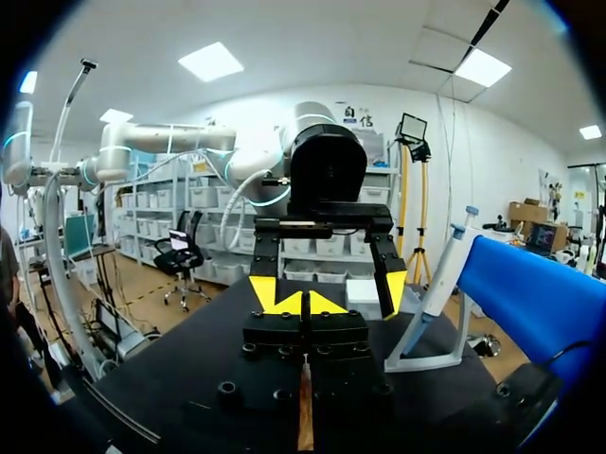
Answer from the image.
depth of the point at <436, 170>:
2.04 metres
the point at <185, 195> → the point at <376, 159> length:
2.48 metres
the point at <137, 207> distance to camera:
2.35 metres
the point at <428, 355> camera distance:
0.28 metres
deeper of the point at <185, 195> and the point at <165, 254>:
the point at <185, 195>
